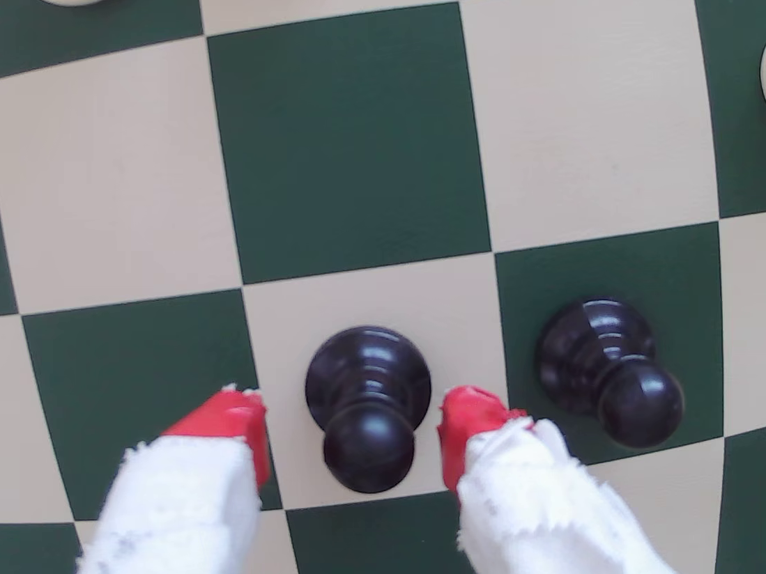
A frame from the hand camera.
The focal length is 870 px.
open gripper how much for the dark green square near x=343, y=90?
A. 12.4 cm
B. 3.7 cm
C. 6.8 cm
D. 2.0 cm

B.

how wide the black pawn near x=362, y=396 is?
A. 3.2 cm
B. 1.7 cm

B.

